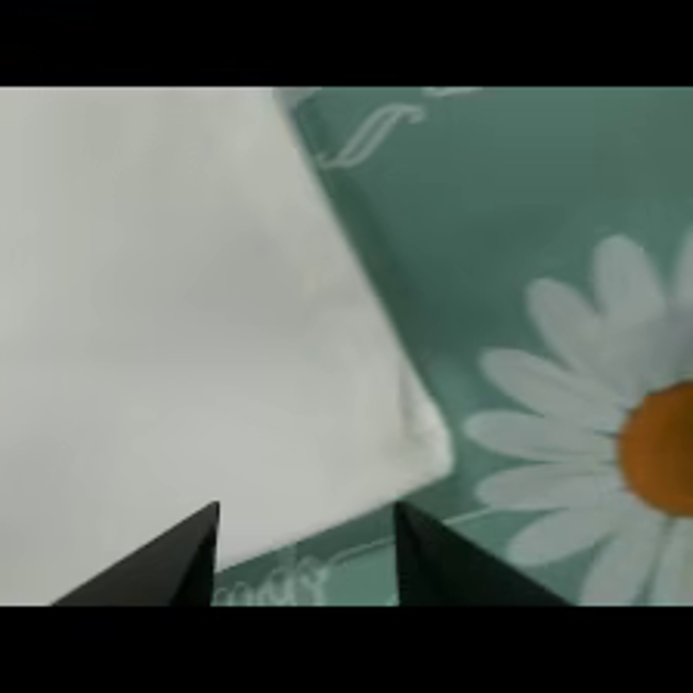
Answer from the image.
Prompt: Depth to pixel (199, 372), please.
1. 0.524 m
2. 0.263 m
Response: 2. 0.263 m

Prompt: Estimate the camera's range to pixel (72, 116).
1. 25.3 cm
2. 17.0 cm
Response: 1. 25.3 cm

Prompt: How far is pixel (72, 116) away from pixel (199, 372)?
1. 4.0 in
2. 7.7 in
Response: 1. 4.0 in

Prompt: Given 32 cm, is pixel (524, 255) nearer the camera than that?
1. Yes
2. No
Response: 1. Yes

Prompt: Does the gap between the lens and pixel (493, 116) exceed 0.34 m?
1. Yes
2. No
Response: 2. No

